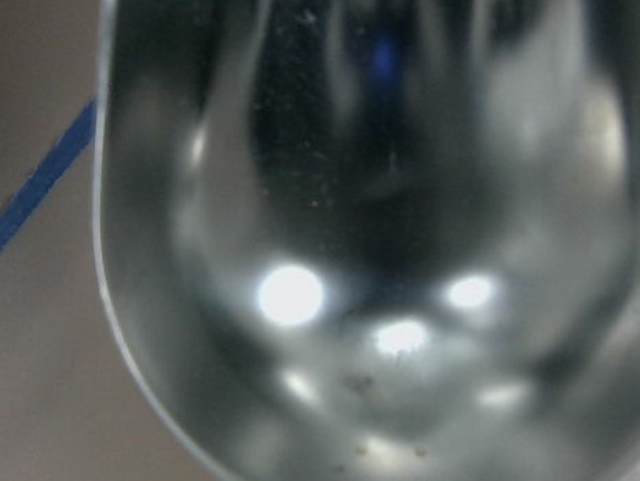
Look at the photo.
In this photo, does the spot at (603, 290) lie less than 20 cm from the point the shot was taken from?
yep

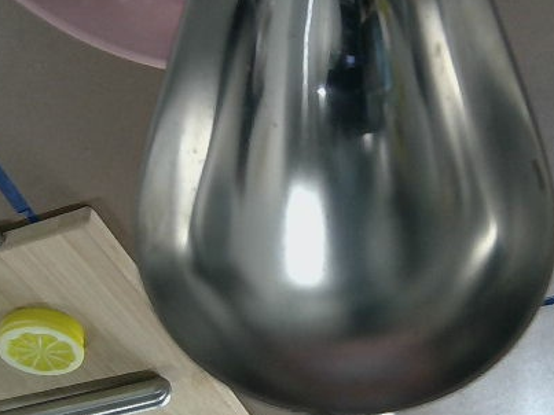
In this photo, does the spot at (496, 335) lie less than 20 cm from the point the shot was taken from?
yep

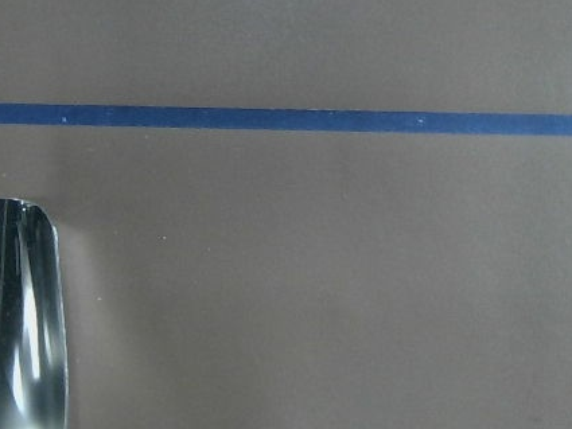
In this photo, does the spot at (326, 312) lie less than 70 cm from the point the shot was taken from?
yep

